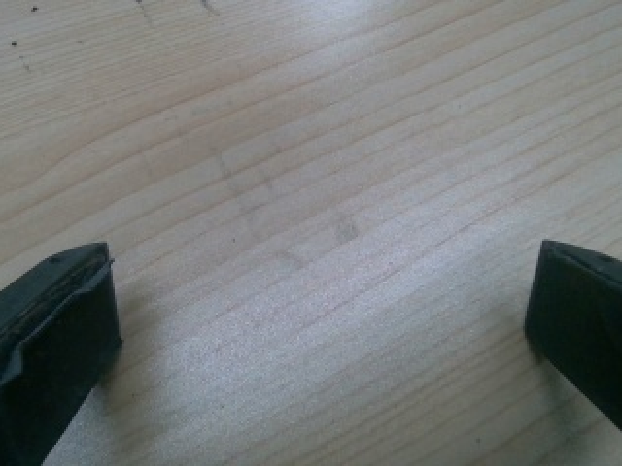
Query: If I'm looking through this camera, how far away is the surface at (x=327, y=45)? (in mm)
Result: about 140 mm
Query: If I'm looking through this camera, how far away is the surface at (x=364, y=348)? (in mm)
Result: about 98 mm
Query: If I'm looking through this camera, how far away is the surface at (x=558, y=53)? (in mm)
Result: about 144 mm
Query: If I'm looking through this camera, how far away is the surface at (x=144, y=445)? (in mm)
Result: about 87 mm
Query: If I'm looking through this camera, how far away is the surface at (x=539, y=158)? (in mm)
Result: about 125 mm
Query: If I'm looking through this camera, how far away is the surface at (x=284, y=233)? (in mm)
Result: about 109 mm
